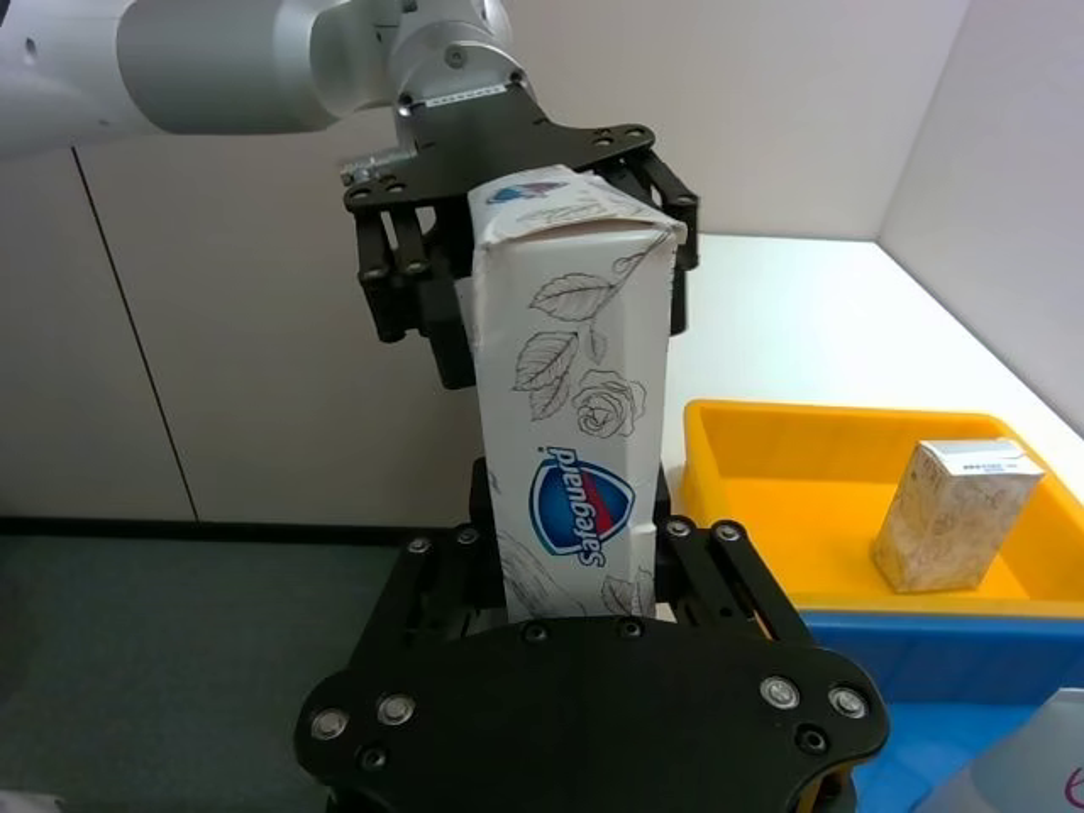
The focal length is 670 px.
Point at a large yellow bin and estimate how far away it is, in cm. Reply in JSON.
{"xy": [807, 475], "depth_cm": 50.9}
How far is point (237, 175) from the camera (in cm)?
87.5
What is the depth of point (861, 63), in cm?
80.8
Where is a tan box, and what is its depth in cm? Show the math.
Position in the image: (966, 490)
Edge pixels: (899, 485), (1001, 541)
Size in the image = √((1001 − 899)² + (541 − 485)²) = 116 px
Physical size ≈ 6.7 cm
Distance from the camera = focal length × physical size / size in the image = 670 × 6.7 / 116 = 38.7 cm
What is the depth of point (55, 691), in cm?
107.0
